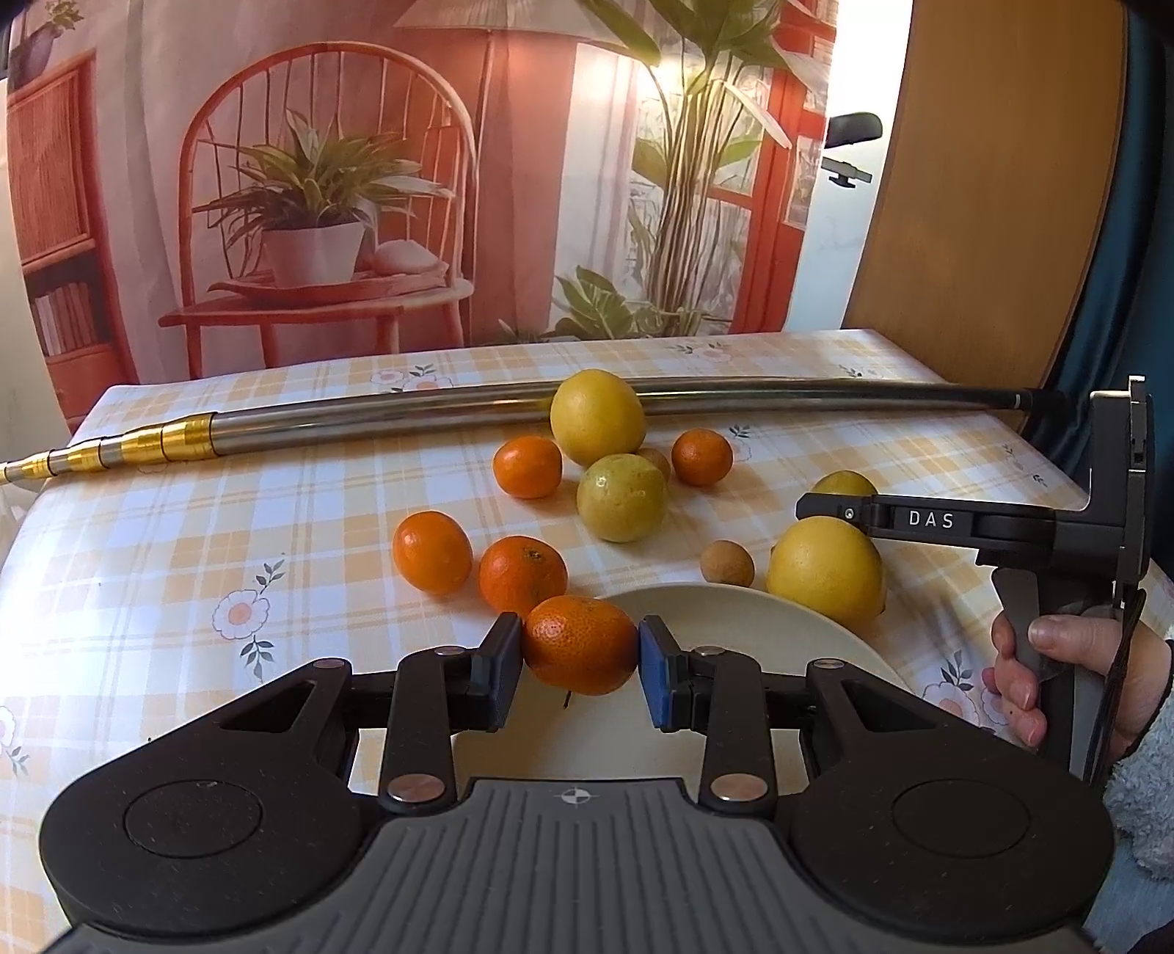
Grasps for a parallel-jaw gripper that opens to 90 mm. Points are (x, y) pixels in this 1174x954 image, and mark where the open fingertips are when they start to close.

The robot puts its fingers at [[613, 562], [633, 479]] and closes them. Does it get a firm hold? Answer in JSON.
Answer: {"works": true}

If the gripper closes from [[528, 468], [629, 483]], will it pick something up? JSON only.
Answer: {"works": false, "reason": "slips"}

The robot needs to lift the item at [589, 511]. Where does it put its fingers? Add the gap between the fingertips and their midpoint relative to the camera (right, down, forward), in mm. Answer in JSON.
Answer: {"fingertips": [[558, 541], [677, 495]], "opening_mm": 80, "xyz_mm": [24, 11, 294]}

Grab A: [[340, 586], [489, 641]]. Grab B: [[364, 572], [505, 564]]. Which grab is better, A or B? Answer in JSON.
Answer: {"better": "B", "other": "misses"}

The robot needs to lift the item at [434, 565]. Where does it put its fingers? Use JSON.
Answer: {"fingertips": [[375, 576], [492, 561]]}

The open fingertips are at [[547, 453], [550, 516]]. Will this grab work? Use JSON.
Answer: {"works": true}

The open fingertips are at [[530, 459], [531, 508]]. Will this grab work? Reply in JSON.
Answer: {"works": true}

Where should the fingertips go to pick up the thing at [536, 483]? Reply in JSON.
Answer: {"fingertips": [[481, 487], [571, 474]]}

